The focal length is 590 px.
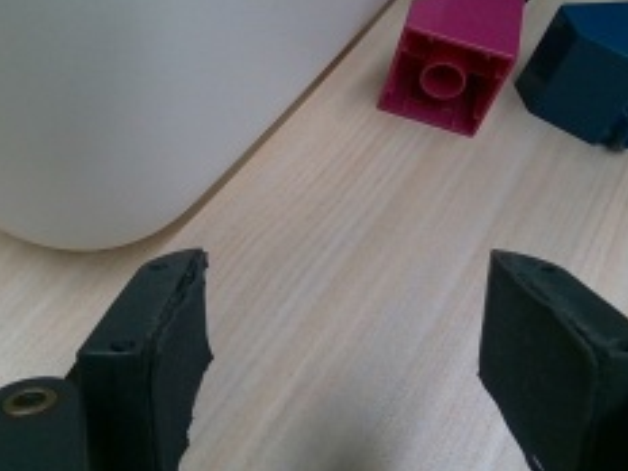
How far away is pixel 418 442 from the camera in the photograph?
0.13 m

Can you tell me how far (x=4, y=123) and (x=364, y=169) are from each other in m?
0.10

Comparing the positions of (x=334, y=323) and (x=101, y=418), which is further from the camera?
(x=334, y=323)

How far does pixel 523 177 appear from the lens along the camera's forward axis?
0.18 metres

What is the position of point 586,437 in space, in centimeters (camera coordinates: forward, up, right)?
(6.1, -2.1, 2.9)

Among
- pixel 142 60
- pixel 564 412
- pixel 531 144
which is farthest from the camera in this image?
pixel 531 144

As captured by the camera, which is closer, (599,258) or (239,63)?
(239,63)

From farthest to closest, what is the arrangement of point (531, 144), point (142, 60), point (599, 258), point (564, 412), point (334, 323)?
point (531, 144) → point (599, 258) → point (334, 323) → point (142, 60) → point (564, 412)

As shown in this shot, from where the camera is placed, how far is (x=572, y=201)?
0.18m

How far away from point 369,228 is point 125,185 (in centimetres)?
7.0

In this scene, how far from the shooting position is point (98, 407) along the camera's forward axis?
0.07 metres

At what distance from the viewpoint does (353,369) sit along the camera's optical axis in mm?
141

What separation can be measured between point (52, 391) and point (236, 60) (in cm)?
8.3

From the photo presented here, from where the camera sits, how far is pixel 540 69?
19.1cm

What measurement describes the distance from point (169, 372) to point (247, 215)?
0.298ft

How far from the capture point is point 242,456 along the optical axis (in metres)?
0.13

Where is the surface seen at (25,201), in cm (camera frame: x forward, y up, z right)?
(11.6, 0.7, -5.8)

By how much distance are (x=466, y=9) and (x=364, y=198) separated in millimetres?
60

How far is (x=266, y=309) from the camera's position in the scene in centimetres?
14.6

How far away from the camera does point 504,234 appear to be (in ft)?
0.56

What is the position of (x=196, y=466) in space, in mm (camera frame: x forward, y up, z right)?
(124, -50, -26)

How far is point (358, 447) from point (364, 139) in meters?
0.09

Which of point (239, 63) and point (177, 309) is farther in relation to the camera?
point (239, 63)
